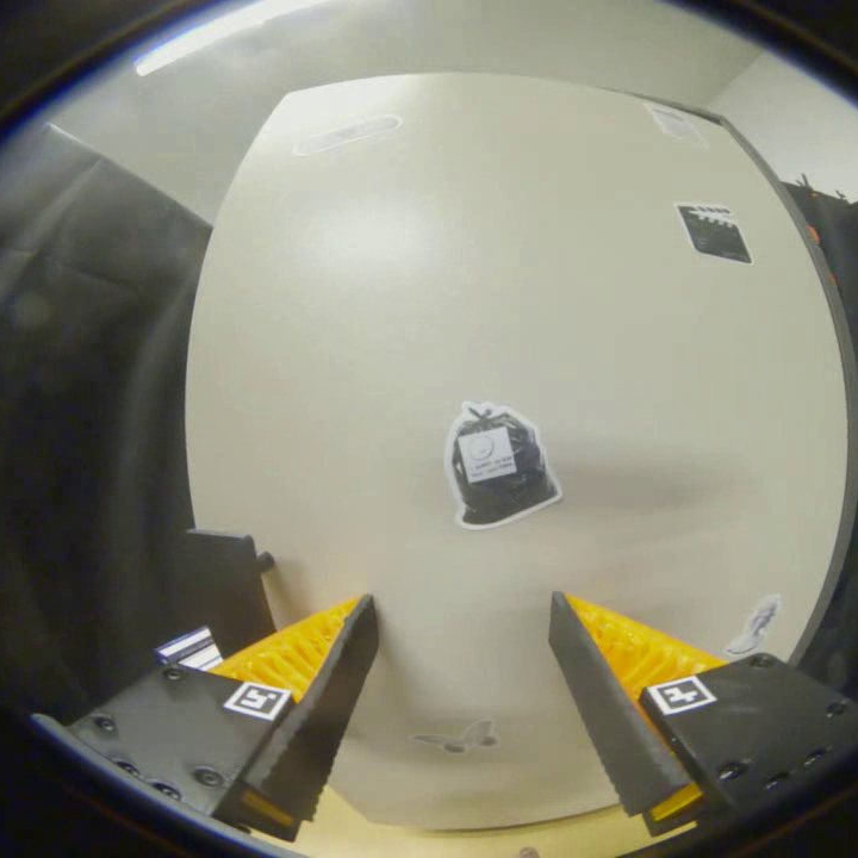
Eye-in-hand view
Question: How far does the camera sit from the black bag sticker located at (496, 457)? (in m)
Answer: About 0.145 m from the camera.

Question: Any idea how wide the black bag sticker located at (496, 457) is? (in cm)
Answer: 3.7 cm, roughly.

